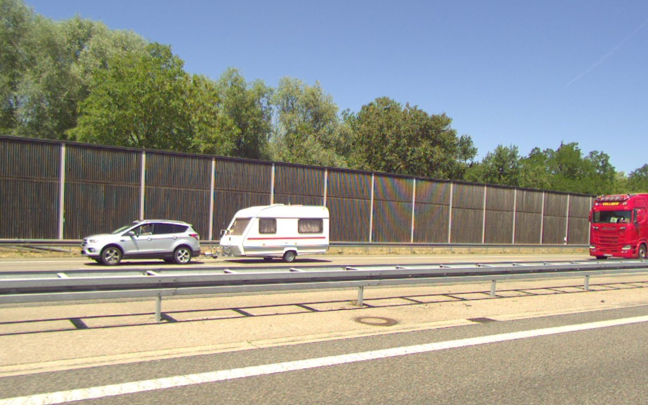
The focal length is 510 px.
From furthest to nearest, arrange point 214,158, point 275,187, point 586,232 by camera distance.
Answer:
1. point 586,232
2. point 275,187
3. point 214,158

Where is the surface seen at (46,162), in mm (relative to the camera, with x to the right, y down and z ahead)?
(-13612, -1894, 24069)

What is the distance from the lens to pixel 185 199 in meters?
28.2

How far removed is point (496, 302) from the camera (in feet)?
34.1

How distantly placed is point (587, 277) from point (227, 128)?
2506 centimetres

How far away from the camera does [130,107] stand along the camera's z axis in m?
26.3

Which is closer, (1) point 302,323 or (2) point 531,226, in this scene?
(1) point 302,323

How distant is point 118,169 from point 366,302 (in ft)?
67.3

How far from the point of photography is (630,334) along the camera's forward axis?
773 cm

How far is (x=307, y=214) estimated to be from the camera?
22717 mm

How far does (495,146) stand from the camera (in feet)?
156

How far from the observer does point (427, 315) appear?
8.69m

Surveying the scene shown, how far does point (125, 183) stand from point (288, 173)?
10.1m

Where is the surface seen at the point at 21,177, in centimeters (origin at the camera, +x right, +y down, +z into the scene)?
(-1460, -119, 2352)

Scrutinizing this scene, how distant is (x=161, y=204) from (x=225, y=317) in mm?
21214

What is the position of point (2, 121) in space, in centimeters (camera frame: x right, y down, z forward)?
(-2238, -542, 3402)

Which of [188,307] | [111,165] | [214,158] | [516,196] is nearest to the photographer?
[188,307]

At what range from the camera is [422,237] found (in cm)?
3593

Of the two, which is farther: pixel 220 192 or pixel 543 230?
pixel 543 230

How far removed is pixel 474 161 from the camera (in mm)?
54662

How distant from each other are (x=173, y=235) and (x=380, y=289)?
34.5 ft

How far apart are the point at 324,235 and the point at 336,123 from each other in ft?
82.1
